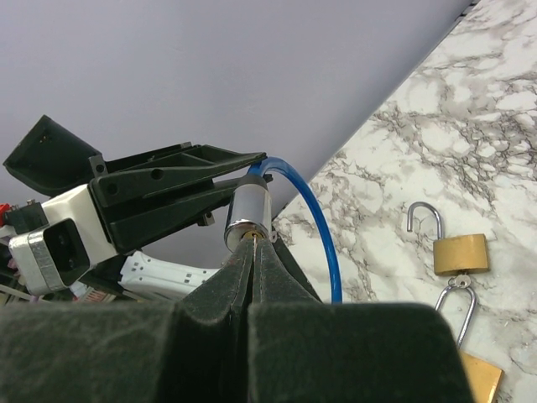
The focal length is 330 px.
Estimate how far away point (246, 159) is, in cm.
23.9
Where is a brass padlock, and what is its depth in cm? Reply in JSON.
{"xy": [457, 253], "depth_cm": 43.7}
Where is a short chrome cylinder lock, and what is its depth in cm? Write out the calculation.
Position in the image: (250, 207)
Edge pixels: (228, 213), (271, 213)
Apparent size = 271 - 228 = 43 px
True size ≈ 2.4 cm
Depth = focal length * true size / apparent size = 330 * 2.4 / 43 = 18.4 cm
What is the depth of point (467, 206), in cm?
48.2
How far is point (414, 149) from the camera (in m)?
0.610
